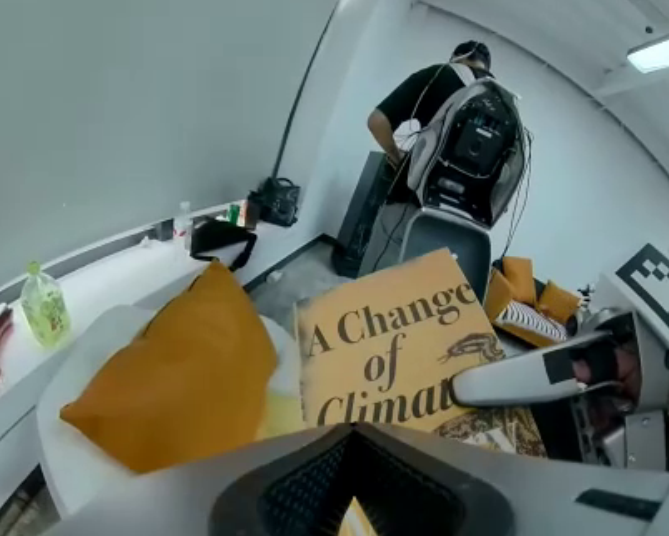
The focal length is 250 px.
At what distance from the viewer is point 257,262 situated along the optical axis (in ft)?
4.783

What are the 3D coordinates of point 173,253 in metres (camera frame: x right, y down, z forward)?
(-0.638, -0.072, 0.927)

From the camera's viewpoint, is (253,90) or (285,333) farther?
(253,90)

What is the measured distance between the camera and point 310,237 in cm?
234.7

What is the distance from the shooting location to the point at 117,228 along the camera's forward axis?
712 millimetres

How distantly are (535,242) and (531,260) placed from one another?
20.5cm

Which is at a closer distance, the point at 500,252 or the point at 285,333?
the point at 285,333

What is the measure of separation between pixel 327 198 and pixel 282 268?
814 mm

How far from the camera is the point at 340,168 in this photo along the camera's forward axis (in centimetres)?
227.6

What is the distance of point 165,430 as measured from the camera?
30.2 centimetres

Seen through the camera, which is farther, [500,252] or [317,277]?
[500,252]

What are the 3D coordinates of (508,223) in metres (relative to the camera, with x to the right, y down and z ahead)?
(1.775, -0.506, 2.300)

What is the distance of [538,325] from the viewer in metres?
1.934

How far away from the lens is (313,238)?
8.204ft

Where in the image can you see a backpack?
(463,132)

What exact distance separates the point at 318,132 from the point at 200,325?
148.2cm

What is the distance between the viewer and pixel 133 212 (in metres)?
0.759

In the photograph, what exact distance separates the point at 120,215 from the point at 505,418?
3.419ft
